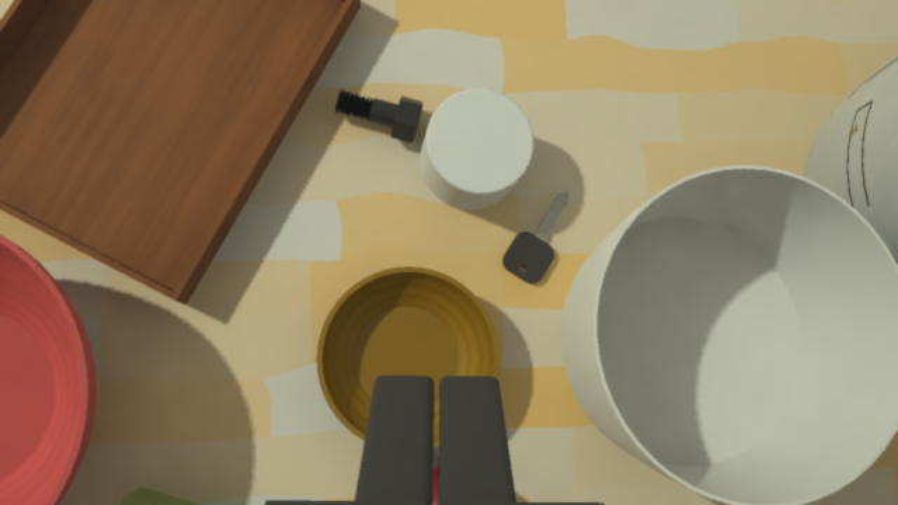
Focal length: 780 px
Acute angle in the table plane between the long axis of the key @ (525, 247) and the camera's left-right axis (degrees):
58
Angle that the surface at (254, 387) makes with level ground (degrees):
0
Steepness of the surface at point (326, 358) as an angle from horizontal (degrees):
59
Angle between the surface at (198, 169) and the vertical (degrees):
90
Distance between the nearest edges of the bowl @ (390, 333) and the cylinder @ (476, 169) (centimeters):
3.6
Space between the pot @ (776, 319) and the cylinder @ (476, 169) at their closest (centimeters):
4.7
